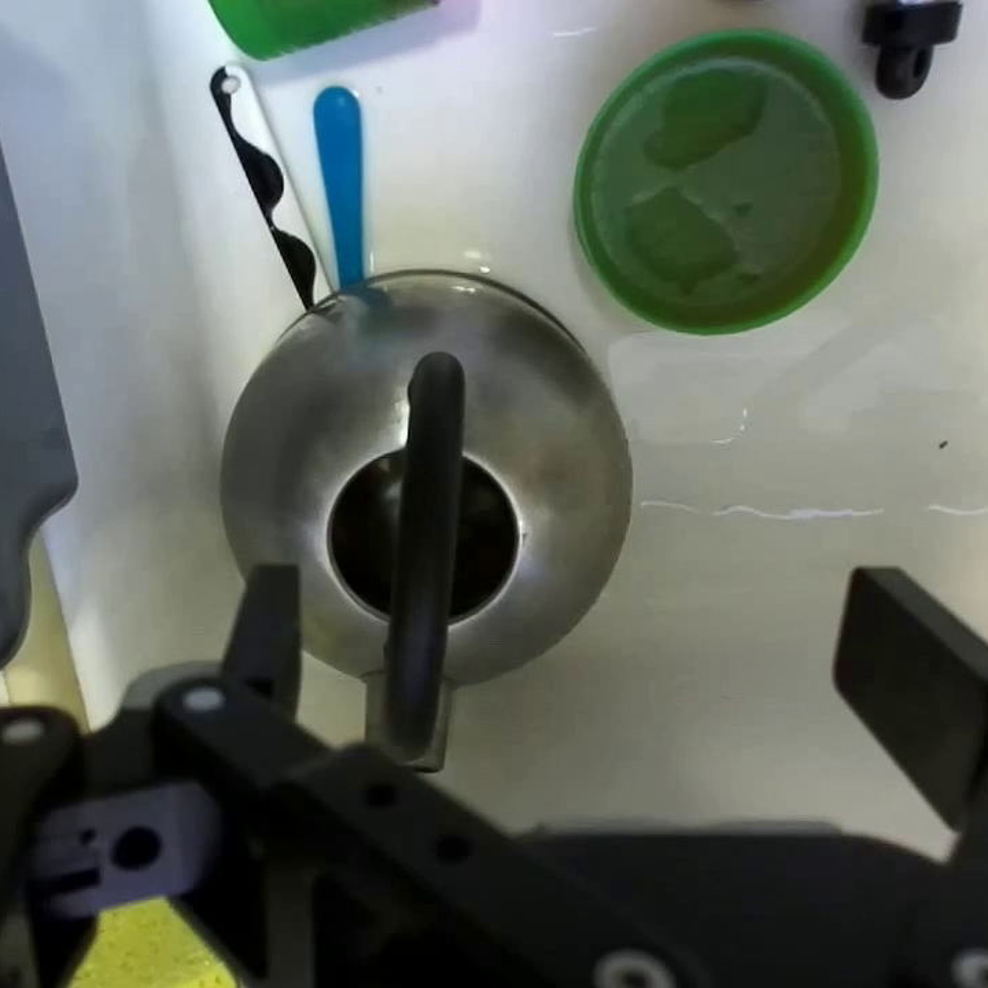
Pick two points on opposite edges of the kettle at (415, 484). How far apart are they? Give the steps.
Real size ≈ 17.5 cm
Edge pixels: (274, 348), (569, 631)
Size in the image = √((569 - 274)² + (631 - 348)²) = 409 px
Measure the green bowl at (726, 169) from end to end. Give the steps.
Real size ≈ 11.9 cm
Edge pixels: (638, 70), (814, 295)
Size in the image = √((814 - 638)² + (295 - 70)²) = 286 px
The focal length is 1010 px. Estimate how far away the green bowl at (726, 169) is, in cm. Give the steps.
Depth = focal length · real size / size in the image = 1010 · 11.9 / 286 = 42.0 cm
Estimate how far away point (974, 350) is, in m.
0.47
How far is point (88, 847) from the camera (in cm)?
11.0
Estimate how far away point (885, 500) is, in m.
0.49
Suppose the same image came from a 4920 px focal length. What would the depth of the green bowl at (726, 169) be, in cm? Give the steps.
Depth = focal length · real size / size in the image = 4920 · 11.9 / 286 = 204.7 cm
